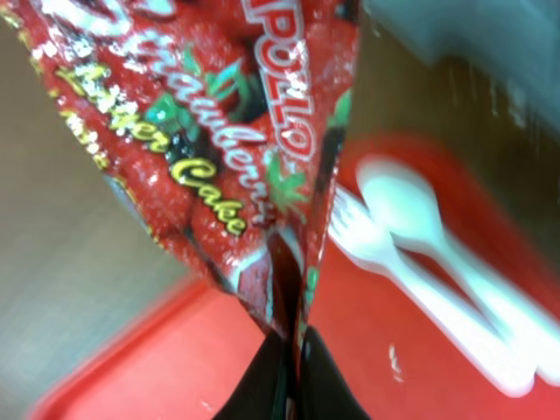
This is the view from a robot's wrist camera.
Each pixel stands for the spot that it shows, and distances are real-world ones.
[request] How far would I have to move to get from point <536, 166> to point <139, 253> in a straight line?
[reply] around 233 millimeters
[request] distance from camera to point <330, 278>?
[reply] around 211 millimeters
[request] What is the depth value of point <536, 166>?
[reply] around 208 millimeters
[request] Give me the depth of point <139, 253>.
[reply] around 223 millimeters
